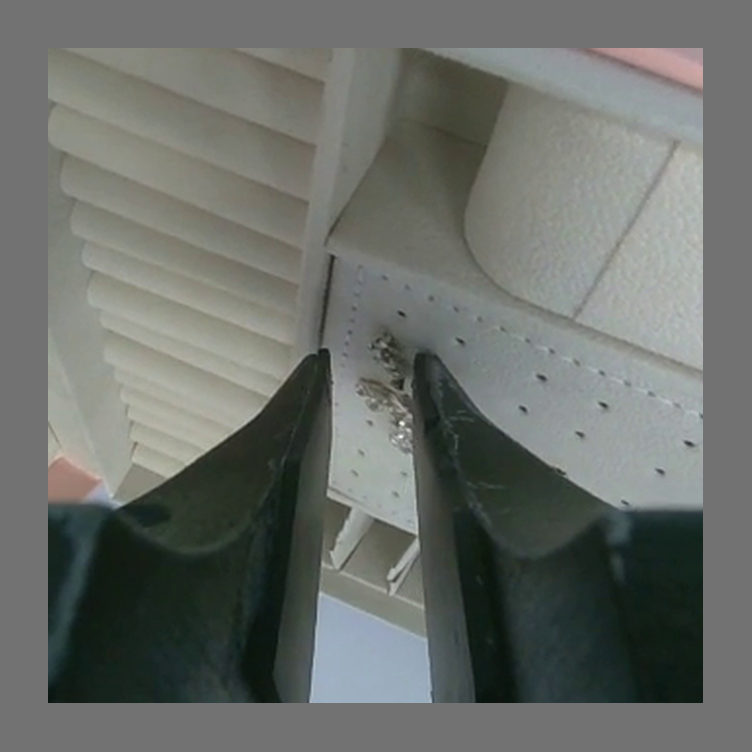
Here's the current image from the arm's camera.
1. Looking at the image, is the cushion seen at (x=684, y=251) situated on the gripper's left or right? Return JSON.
{"value": "right"}
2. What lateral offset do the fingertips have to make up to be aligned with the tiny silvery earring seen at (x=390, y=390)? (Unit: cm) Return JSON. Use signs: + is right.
{"right_cm": 0.4}
